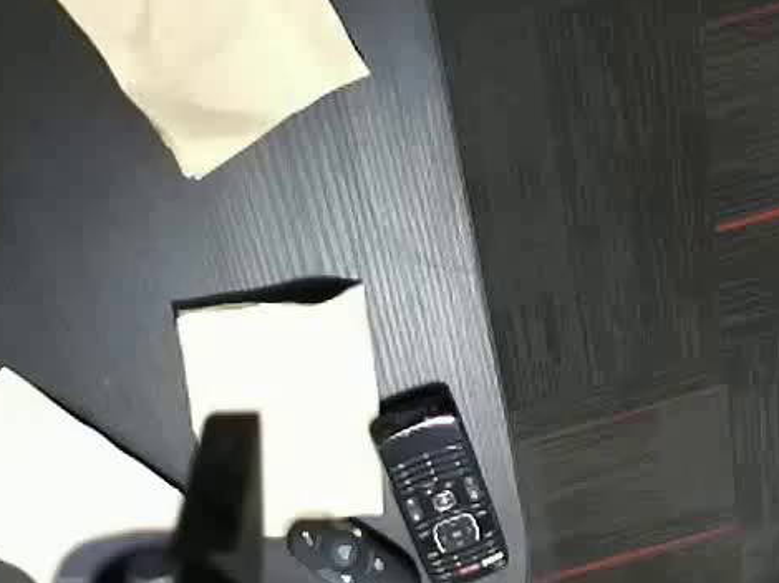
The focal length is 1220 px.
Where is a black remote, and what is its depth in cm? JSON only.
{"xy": [445, 487], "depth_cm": 74.1}
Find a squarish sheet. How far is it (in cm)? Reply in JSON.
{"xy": [290, 385], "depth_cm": 69.8}
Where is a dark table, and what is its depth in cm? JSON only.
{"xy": [0, 250], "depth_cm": 61.9}
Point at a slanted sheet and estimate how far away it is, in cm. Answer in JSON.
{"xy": [33, 474], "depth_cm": 69.8}
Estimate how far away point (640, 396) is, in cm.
204.6
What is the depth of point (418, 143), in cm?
63.0
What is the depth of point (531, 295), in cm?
188.5
